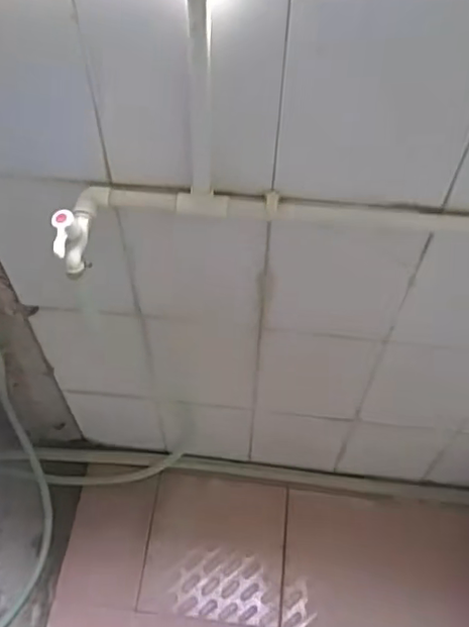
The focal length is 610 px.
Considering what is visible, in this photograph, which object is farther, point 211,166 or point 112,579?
point 112,579

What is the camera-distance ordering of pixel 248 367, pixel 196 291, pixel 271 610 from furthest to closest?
pixel 271 610
pixel 248 367
pixel 196 291

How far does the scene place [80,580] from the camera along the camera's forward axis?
1342 mm

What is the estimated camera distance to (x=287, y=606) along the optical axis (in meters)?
1.312

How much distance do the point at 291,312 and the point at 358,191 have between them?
414 millimetres

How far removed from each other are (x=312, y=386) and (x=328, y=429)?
0.509 feet

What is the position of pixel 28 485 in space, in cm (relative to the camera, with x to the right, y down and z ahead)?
(-47.8, 39.6, 140.3)

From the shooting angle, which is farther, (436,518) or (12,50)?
(436,518)

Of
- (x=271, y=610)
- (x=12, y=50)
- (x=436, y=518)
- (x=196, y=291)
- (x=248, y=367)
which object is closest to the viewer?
(x=12, y=50)

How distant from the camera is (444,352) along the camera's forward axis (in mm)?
1038

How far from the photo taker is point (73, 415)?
1374 mm

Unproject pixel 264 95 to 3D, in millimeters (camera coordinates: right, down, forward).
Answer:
(31, -228, 627)

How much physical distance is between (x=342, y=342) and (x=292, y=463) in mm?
470

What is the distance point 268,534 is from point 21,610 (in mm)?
558

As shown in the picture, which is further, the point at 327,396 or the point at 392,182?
the point at 327,396

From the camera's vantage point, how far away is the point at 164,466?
1.452m

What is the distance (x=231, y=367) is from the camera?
1.143 metres

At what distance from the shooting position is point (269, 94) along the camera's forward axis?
625mm

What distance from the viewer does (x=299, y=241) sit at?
3.090 ft

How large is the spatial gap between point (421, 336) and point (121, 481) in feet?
2.706

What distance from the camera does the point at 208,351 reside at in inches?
44.33

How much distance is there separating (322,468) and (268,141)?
978mm

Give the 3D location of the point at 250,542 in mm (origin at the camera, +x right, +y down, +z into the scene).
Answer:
(35, 513, 1385)
